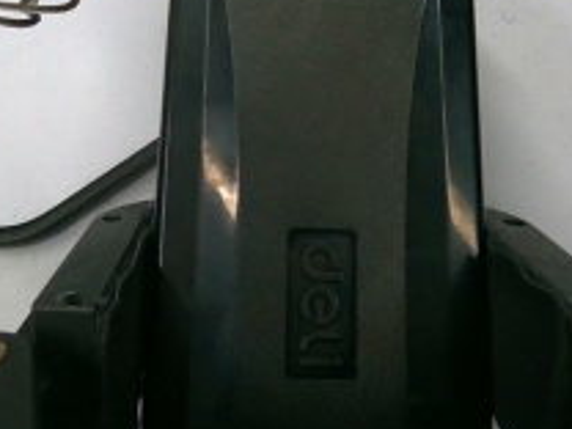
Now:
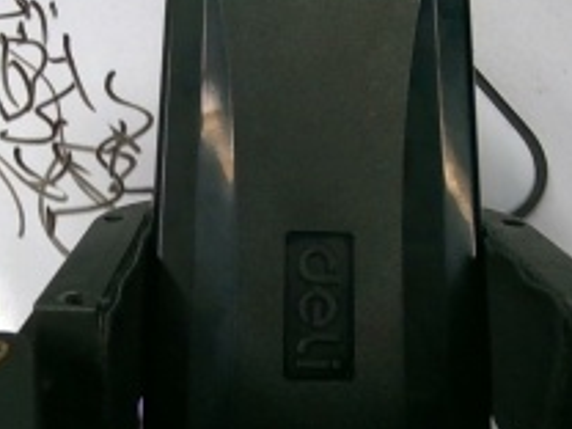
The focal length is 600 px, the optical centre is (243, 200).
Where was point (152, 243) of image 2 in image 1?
on the gripper
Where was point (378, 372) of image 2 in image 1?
on the gripper
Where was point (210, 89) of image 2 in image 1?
moved
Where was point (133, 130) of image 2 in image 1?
out of view
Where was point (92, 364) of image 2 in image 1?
on the gripper
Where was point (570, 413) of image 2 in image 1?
on the gripper
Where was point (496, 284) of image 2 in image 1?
on the gripper
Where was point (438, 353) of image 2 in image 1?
on the gripper
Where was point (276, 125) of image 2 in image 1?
moved
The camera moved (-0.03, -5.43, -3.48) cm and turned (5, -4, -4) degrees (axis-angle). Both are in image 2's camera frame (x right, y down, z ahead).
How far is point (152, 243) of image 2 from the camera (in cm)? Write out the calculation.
Same point in image 1: it moves with the camera, so can't triangulate
Estimated depth: about 8.0 cm
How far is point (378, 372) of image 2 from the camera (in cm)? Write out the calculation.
Same point in image 1: it moves with the camera, so can't triangulate
Estimated depth: about 7.4 cm
